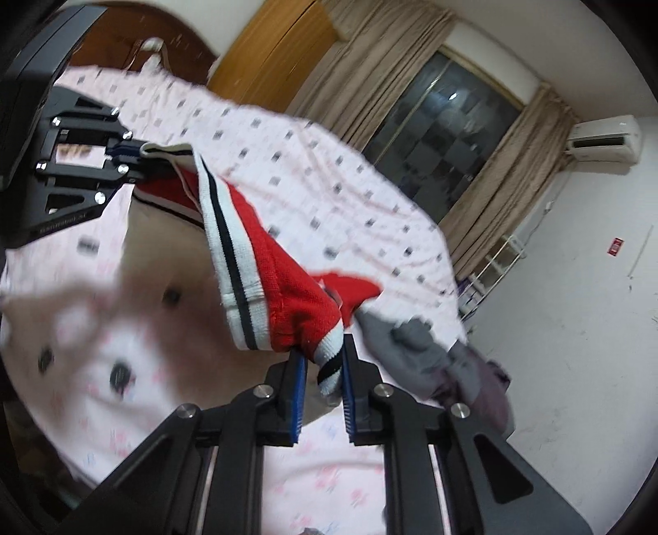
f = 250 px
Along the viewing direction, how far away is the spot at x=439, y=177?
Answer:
189.2 cm
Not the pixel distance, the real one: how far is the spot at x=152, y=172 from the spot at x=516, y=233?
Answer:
238.9 cm
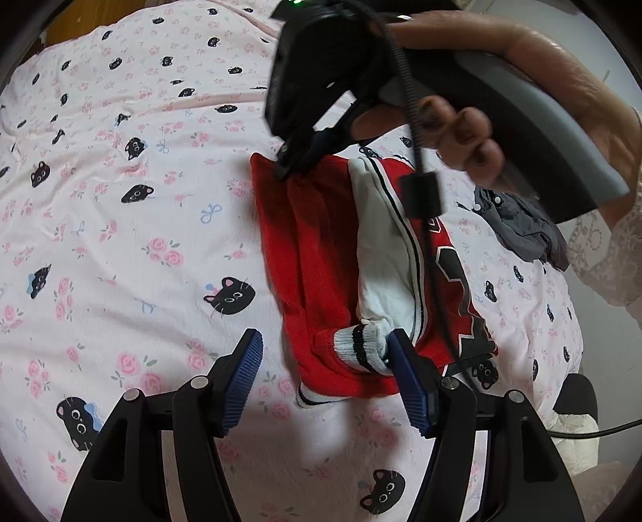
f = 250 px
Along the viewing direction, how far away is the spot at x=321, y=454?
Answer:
10.4 cm
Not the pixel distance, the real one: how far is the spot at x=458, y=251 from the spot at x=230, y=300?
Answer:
25.1 cm
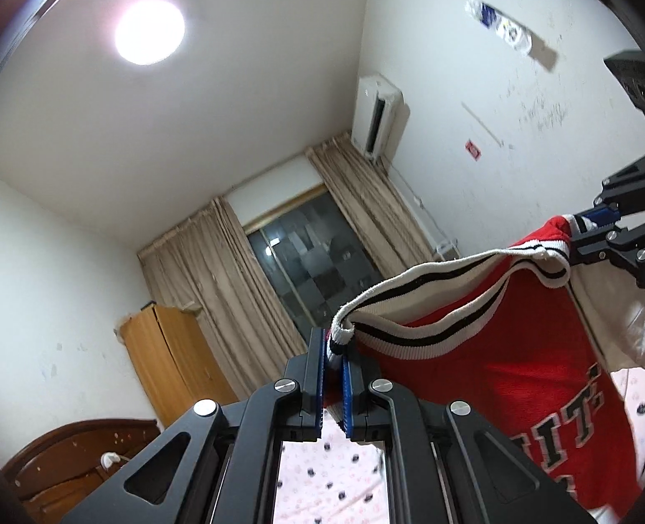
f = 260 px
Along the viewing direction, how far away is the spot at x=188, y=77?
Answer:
116.6 cm
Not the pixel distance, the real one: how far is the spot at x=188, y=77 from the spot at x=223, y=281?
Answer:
175.7 cm
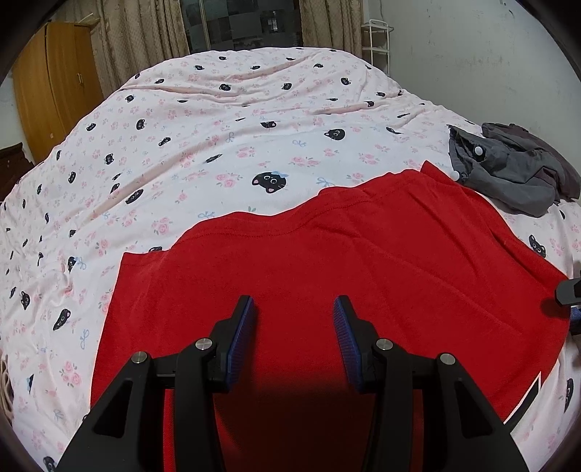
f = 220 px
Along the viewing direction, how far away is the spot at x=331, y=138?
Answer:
26.8 cm
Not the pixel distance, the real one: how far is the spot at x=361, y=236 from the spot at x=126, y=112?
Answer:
67.2 cm
